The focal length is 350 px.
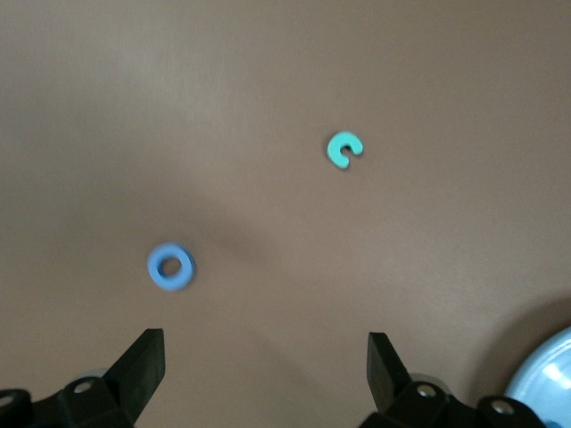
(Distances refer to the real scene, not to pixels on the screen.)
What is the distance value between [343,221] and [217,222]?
9.6 centimetres

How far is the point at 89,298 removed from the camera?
263 millimetres

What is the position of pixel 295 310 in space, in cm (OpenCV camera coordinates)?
(0.6, 7.1, 26.6)

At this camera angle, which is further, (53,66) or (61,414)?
(53,66)

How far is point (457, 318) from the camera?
26.8 cm

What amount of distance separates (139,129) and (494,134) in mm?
270

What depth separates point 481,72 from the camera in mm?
260

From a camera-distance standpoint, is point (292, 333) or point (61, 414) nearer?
point (61, 414)

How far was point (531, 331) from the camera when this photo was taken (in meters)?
0.270

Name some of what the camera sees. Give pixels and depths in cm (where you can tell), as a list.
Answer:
- blue ring-shaped letter (170, 267)
- teal C-shaped letter (343, 150): 26.1 cm

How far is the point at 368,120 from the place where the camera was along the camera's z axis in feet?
0.855

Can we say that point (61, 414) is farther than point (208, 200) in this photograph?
No

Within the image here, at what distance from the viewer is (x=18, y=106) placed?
0.842ft

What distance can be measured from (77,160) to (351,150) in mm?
206

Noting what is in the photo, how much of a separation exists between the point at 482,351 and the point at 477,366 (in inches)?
0.47

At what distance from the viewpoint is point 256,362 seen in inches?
10.52

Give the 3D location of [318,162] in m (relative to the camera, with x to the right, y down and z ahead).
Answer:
(0.023, -0.042, 0.261)

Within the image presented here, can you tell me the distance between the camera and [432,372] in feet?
0.886
